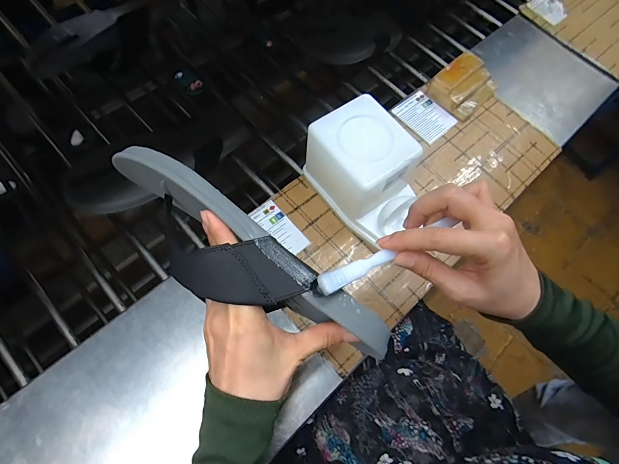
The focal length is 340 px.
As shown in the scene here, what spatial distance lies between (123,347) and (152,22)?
549 mm

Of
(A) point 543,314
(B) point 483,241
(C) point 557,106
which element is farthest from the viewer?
(C) point 557,106

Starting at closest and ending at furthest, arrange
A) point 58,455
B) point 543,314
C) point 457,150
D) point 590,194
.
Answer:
1. point 543,314
2. point 58,455
3. point 457,150
4. point 590,194

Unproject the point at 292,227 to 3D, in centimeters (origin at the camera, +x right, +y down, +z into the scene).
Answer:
(-2.1, -0.6, 45.2)

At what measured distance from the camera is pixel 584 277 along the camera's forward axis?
1333 mm

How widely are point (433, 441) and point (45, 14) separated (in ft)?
3.188

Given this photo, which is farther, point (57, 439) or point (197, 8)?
point (197, 8)

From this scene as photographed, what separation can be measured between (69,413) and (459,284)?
16.33 inches

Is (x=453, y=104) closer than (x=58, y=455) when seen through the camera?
No

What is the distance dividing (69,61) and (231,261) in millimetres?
597

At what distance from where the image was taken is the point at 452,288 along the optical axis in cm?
24.3

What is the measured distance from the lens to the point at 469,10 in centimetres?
74.7

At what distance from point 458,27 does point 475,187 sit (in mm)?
634

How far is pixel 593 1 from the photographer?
71.0 cm

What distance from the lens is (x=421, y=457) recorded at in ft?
1.120

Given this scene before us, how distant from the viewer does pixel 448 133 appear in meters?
0.530

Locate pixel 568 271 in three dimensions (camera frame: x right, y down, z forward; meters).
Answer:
(1.090, 0.168, 1.363)

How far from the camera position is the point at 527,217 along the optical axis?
1.441m

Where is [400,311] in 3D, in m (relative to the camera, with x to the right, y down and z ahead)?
(0.115, 0.100, 0.416)

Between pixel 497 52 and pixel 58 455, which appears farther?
pixel 497 52

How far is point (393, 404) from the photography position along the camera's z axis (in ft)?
1.287

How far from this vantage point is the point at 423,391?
1.349 feet

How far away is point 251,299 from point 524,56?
27.85 inches
